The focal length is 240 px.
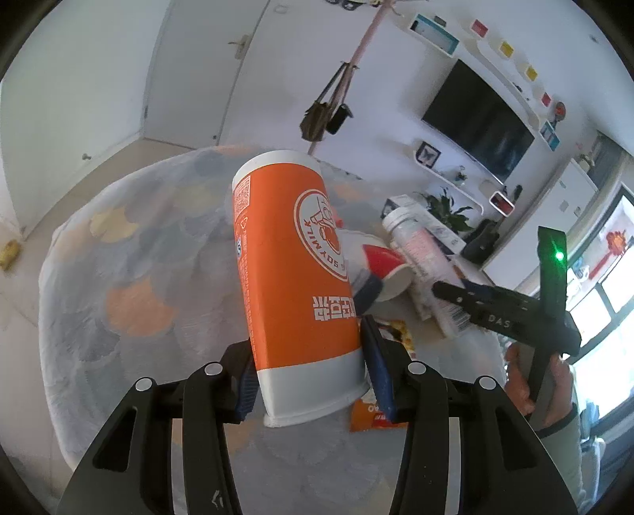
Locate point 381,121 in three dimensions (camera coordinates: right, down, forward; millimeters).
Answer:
(461, -1026, 1529)

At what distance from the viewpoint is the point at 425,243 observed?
26.5 cm

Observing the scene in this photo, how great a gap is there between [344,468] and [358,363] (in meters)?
0.11

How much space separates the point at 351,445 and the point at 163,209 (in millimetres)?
268

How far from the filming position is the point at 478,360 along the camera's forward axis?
0.864 feet

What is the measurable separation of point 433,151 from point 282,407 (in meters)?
2.06

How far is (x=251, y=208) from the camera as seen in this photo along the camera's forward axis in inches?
4.32

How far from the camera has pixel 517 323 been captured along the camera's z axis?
14.2 centimetres

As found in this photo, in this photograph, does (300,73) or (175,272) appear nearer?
(175,272)

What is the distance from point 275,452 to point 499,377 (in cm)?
33.6

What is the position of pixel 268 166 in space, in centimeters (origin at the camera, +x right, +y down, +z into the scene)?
(-2.5, -4.9, 11.8)

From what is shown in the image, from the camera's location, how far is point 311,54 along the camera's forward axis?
119.5cm

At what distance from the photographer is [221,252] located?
0.21 meters

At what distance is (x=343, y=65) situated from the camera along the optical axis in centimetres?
109.3

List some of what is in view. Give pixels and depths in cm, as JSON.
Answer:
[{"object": "orange paper cup", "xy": [293, 277], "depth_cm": 9.6}, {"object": "round table", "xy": [131, 277], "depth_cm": 15.1}]

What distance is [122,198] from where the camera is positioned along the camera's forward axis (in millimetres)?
188

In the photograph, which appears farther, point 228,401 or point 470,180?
point 470,180

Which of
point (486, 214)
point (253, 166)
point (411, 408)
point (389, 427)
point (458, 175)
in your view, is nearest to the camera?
point (411, 408)
